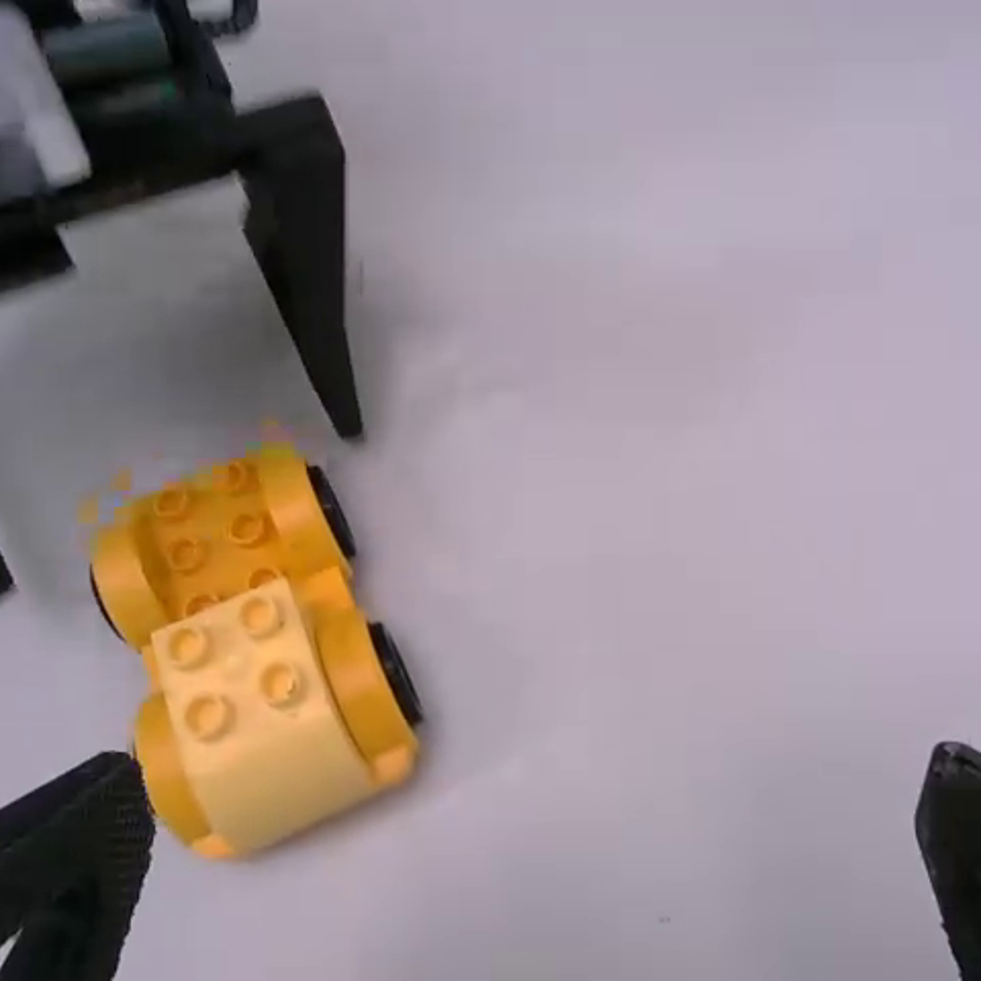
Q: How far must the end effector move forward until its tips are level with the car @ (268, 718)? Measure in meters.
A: 0.059
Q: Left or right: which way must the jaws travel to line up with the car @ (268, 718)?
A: left
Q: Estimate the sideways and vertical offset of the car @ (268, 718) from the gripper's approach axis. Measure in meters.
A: left 0.054; down 0.040
